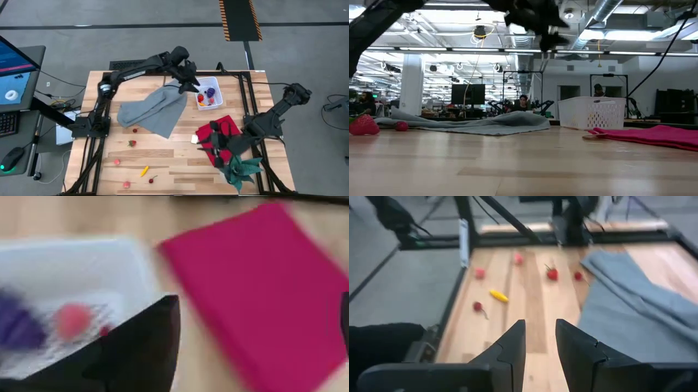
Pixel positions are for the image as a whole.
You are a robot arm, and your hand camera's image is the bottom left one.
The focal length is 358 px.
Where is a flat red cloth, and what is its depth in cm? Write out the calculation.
Location: (262, 298)
Endpoints: (223, 221), (327, 378)
Size in the image = sqrt((327 - 223)^2 + (378 - 221)^2) = 188 px
Physical size ≈ 23.1 cm
Distance from the camera = focal length * physical size / size in the image = 358 * 23.1 / 188 = 44.0 cm
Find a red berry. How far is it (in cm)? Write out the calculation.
Location: (72, 319)
Endpoints: (66, 305), (80, 334)
Size in the image = sqrt((80 - 66)^2 + (334 - 305)^2) = 32 px
Physical size ≈ 2.9 cm
Distance from the camera = focal length * physical size / size in the image = 358 * 2.9 / 32 = 32.4 cm
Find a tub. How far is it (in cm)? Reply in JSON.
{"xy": [100, 260], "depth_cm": 32.8}
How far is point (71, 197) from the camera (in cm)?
42.8
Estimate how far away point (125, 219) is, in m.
0.438
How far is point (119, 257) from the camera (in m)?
0.327
